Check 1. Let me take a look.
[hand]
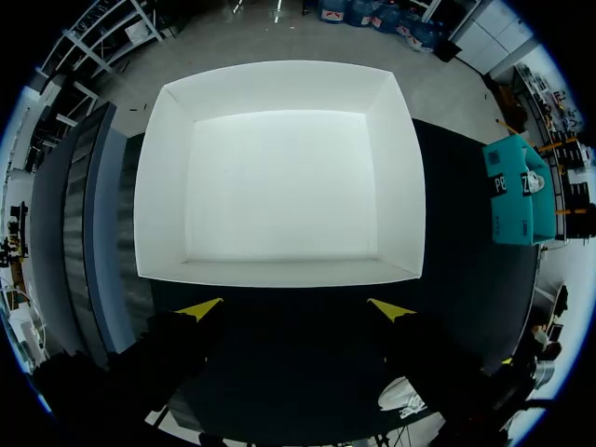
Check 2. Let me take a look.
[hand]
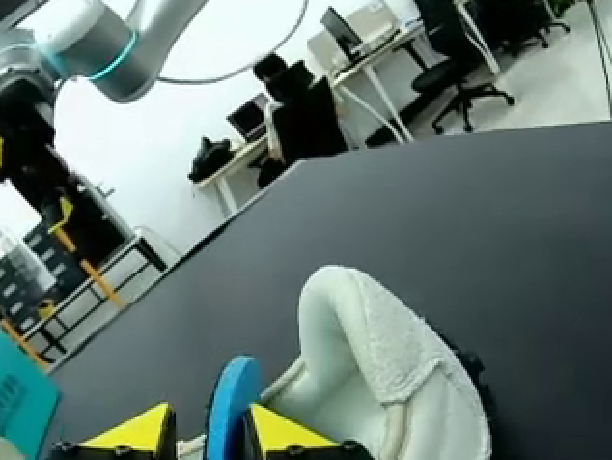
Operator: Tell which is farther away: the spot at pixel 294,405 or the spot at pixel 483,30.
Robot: spot at pixel 483,30
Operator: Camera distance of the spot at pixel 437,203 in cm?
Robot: 38.2
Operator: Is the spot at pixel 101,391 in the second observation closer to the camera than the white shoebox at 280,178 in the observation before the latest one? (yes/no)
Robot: No
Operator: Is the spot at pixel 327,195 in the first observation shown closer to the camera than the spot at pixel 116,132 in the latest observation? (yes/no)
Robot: Yes
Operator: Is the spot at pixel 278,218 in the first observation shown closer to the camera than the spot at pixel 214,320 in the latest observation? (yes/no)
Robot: Yes
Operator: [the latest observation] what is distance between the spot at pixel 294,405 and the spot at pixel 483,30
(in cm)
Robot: 432.1
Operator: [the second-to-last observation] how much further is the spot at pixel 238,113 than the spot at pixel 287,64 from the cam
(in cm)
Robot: 12.1
